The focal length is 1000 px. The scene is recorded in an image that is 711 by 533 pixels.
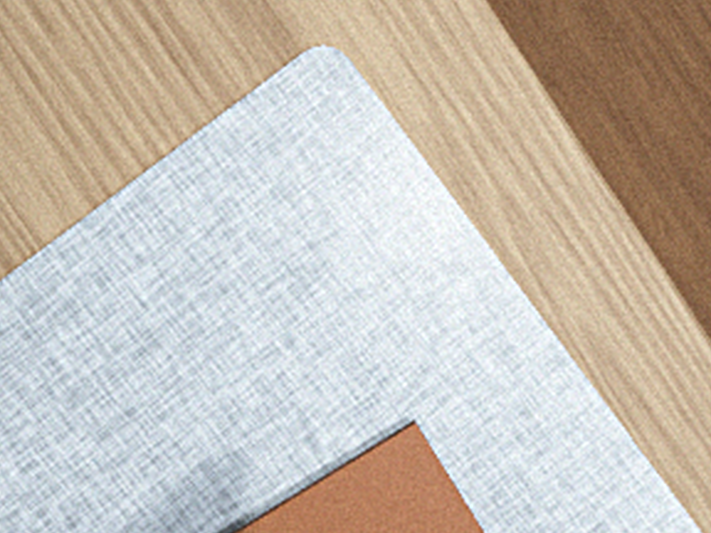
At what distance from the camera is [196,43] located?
0.368 metres

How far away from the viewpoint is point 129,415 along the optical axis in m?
0.380

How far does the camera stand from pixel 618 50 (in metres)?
1.187

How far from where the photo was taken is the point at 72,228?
373 millimetres

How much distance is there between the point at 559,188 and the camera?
14.82 inches

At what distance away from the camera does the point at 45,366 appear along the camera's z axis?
0.378m

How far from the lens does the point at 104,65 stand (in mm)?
369

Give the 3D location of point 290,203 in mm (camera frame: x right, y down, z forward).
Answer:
(-25, -24, 374)

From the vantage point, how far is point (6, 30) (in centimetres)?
36.7

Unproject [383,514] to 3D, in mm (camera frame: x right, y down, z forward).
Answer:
(10, 92, 380)

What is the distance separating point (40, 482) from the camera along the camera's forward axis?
0.382 metres
